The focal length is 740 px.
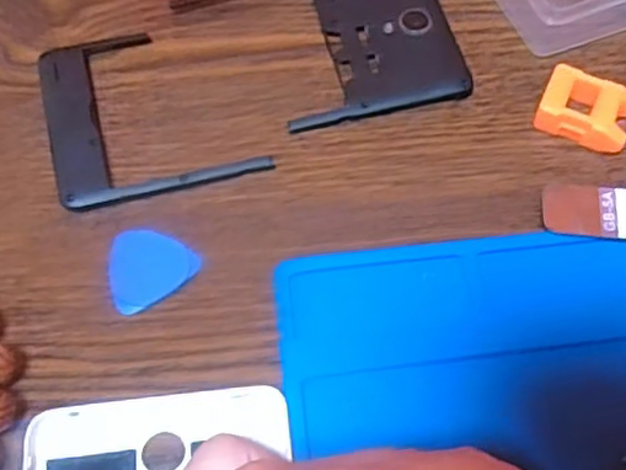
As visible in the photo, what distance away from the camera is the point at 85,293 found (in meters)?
0.253

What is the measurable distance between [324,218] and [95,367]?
0.090 m

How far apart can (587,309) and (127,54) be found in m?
0.198

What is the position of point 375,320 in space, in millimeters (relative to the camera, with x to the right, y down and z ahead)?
(21, 29, 244)

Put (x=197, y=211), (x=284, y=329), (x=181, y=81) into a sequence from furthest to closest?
1. (x=181, y=81)
2. (x=197, y=211)
3. (x=284, y=329)

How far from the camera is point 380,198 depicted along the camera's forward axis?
0.875ft

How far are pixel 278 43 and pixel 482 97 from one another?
0.274 feet

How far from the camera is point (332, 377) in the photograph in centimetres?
23.5

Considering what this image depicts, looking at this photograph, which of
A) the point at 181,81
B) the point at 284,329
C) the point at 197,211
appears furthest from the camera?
the point at 181,81

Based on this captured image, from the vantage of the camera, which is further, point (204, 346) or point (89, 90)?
point (89, 90)

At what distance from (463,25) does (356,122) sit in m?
0.067

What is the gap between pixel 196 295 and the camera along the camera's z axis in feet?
0.819

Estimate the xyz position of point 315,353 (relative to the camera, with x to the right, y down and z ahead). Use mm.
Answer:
(1, 38, 237)

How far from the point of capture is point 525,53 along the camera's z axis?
29.9 cm

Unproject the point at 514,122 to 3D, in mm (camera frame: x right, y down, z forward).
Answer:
(78, -43, 283)

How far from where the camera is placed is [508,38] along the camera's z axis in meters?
0.304

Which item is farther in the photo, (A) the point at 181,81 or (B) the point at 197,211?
(A) the point at 181,81

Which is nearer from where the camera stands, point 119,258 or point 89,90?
point 119,258

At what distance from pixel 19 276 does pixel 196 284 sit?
0.192ft

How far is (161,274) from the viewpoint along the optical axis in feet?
0.826

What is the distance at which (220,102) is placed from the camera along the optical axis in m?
0.290

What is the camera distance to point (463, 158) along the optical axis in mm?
276

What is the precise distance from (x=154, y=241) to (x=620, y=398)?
0.531ft
